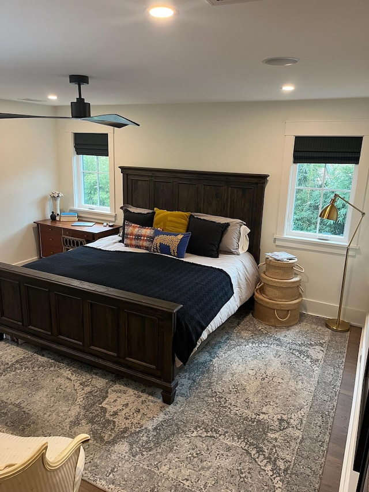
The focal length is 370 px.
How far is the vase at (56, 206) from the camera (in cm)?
574.6
